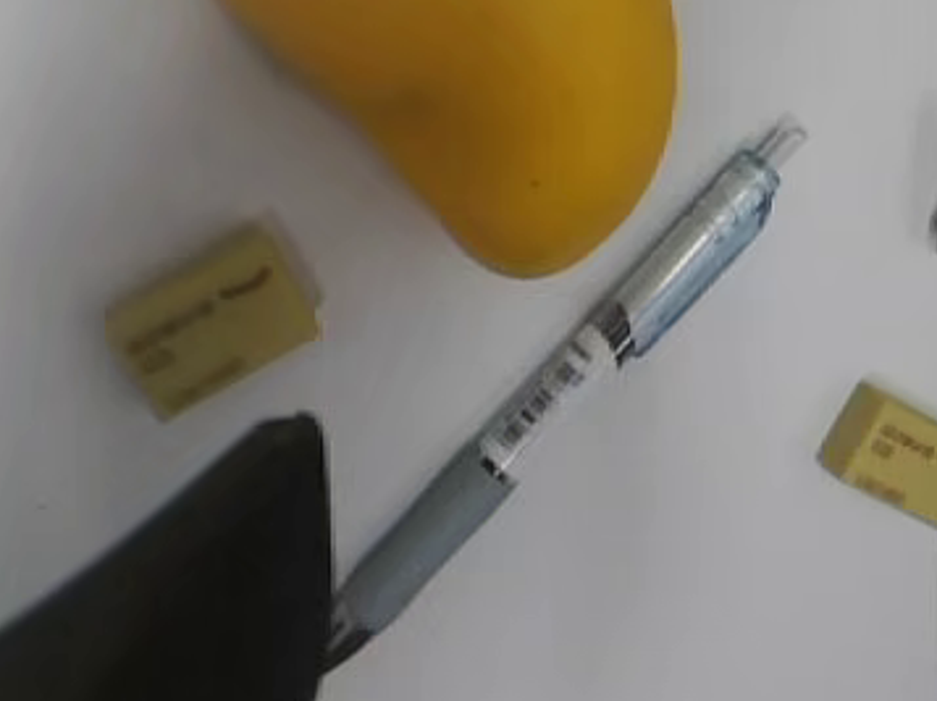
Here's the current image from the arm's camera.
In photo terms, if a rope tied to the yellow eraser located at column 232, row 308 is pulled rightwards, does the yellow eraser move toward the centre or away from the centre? toward the centre
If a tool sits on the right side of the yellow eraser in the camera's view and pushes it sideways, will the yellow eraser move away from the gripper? yes
